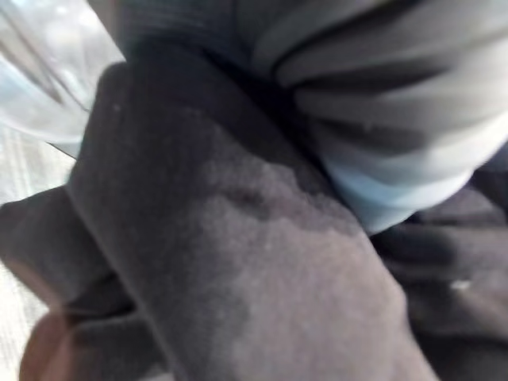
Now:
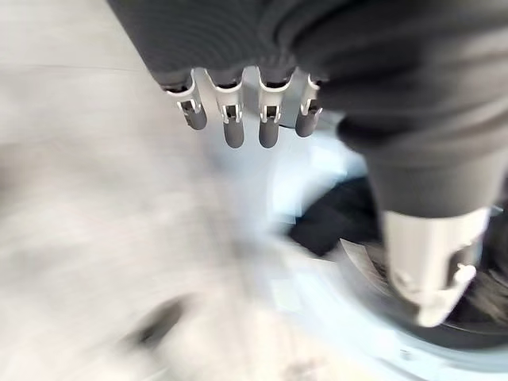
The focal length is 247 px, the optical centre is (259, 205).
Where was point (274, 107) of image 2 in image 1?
moved
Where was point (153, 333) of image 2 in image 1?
out of view
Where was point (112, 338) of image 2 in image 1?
out of view
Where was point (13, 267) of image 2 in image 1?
out of view
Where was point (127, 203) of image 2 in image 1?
out of view
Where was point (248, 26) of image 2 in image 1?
moved
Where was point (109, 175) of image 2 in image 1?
out of view
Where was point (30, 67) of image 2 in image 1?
out of view
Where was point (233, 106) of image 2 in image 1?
moved
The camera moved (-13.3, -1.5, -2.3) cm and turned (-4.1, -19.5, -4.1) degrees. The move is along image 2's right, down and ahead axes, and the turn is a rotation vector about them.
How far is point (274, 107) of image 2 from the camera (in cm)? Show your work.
Same point in image 1: it moved, so can't triangulate
Depth by eye ~ 14.2 cm
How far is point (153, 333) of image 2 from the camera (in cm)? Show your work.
Same point in image 1: out of view, so can't triangulate
Depth by eye ~ 55.3 cm
